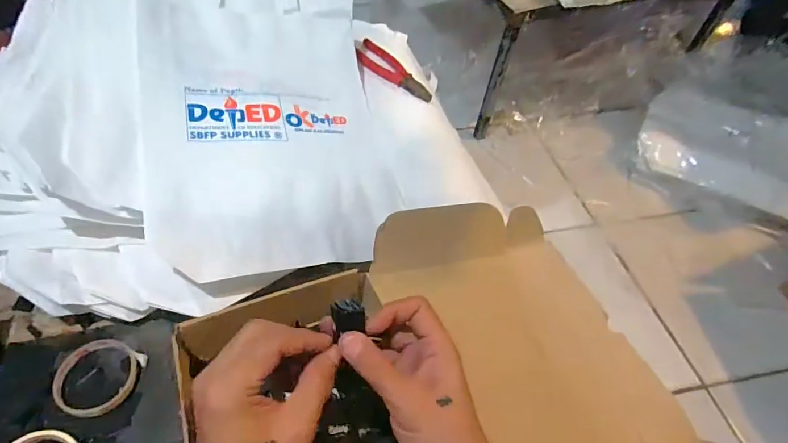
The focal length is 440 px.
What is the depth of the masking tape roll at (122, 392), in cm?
47.4
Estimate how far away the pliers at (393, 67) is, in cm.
75.2
